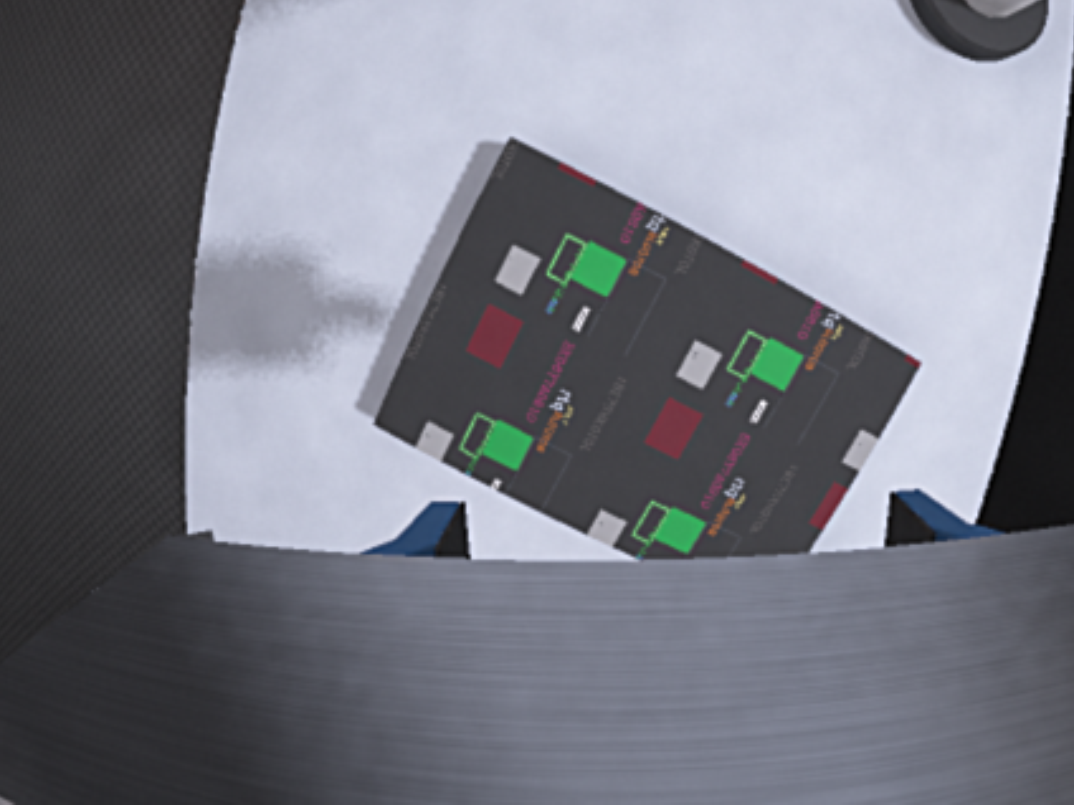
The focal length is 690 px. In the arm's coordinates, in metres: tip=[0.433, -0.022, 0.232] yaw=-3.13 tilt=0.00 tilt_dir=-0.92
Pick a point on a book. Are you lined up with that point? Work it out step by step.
Book: pixel (637, 375)
Spot straight below the gripper: (643, 344)
Offset right in the picture: about -0.003 m
Offset up in the picture: about -0.016 m
Picture right, in the arm's axes = (cos(yaw), sin(yaw)) = (cos(-3.13), sin(-3.13)) = (-1.000, -0.012)
Picture up, in the arm's axes = (-sin(yaw), cos(yaw)) = (0.012, -1.000)
Move = offset right * picture right + offset up * picture up = -0.003 * (-1.000, -0.012) + (-0.016) * (0.012, -1.000) = (0.003, 0.016) m
Goal = tip + move = (0.433, -0.022) + (0.003, 0.016) = (0.436, -0.006) m
Length of the move = sqrt(0.003^2 + 0.016^2) = 0.016 m
Lined up (within 0.02 m)? 0.016 < 0.02, so yes
